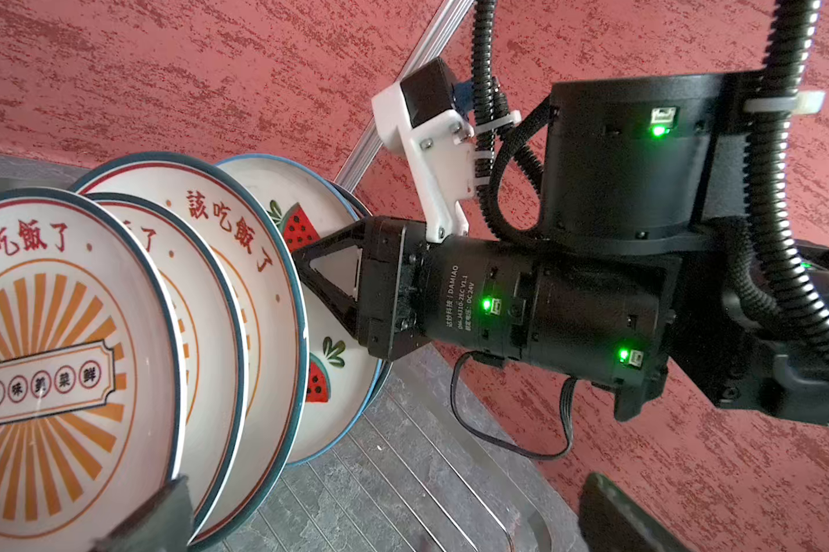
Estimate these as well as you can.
<question>Looking at the image, how far left or right of the fingertips is the blue-rimmed plate at <281, 194>?</question>
<answer>left 7.0 cm</answer>
<question>In this picture, how far from the camera is the blue-rimmed plate at <281, 194>?</question>
<answer>27.8 cm</answer>
<question>wrist camera vertical offset from the gripper axis to the blue-rimmed plate at <281, 194></question>
<answer>up 1.1 cm</answer>
